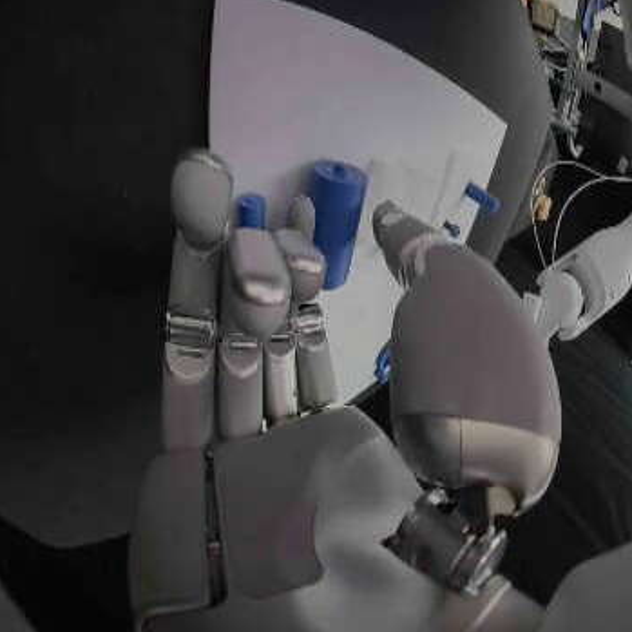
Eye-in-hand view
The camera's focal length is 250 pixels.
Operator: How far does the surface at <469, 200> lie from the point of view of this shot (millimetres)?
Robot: 274 mm from the camera.
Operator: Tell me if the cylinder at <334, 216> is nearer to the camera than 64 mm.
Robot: No.
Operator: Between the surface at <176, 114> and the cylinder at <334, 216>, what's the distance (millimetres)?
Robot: Roughly 90 mm in a straight line.
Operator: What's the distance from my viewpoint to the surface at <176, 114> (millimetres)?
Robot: The depth is 84 mm.
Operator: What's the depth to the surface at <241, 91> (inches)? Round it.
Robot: 4 in, roughly.
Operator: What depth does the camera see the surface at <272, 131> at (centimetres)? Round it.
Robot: 11 cm, roughly.
